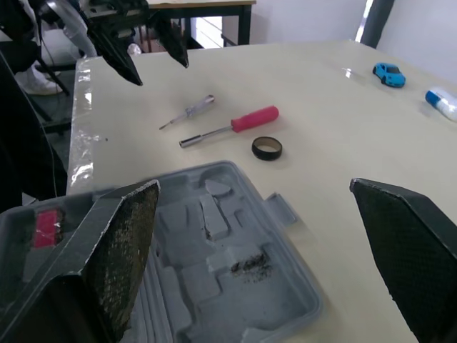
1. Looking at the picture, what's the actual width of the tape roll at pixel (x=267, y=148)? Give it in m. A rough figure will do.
0.04 m
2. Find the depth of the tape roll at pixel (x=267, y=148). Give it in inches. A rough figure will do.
16 in
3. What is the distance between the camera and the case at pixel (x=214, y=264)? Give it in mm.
243 mm
